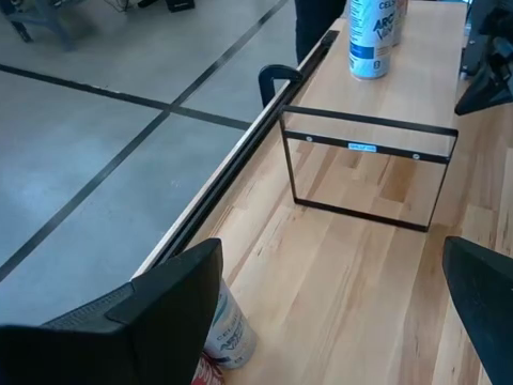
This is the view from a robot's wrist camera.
What lateral offset separates the white-and-blue canned beverage at x=232, y=338 from the gripper's fingertips? Tell me briefly.

About 3.2 inches to the left, I think.

How far away does the white-and-blue canned beverage at x=232, y=338 sit from the point where this was shot? Tell me briefly.

Roughly 13.7 inches.

Which way, up or down in its own camera frame, should the end effector shift to point directly at the white-and-blue canned beverage at x=232, y=338? Tell me briefly.

In the picture, down.

